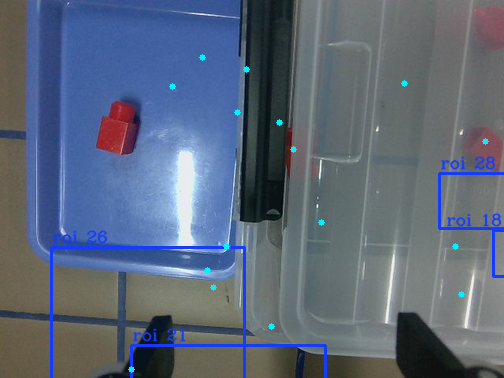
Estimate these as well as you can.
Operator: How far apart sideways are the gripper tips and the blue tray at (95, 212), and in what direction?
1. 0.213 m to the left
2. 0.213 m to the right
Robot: 1.
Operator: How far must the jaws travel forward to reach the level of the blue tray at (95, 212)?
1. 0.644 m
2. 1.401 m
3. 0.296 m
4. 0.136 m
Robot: 3.
